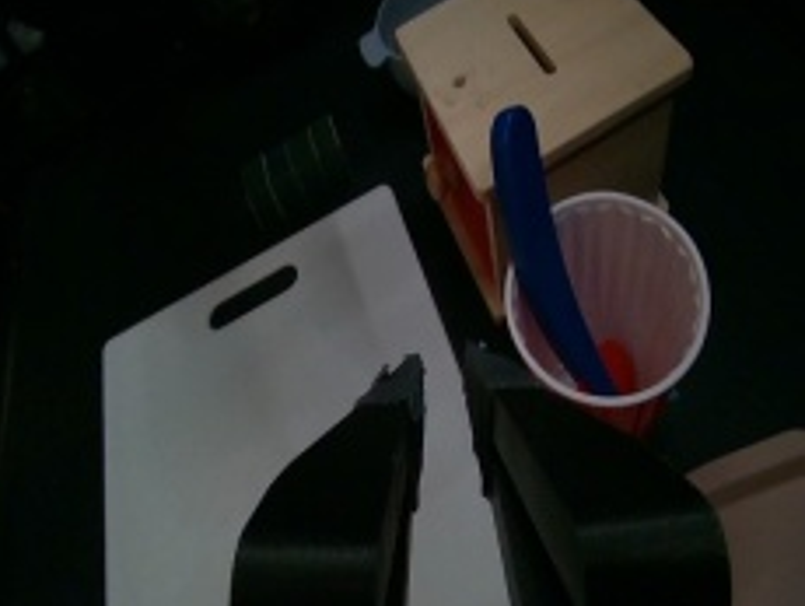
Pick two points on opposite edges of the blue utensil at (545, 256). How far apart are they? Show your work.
Physical size: about 2.4 cm
Opposite edges: (516, 265), (563, 251)
Size in the image = sqrt((563 - 516)^2 + (265 - 251)^2) = 49 px
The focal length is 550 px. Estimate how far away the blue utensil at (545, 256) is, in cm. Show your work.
Depth = focal length * physical size / size in the image = 550 * 2.4 / 49 = 26.9 cm
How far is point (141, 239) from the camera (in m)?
0.541
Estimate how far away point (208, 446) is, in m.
0.411
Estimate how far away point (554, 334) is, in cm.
27.4
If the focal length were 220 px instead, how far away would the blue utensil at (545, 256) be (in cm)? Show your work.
Depth = focal length * physical size / size in the image = 220 * 2.4 / 49 = 10.8 cm
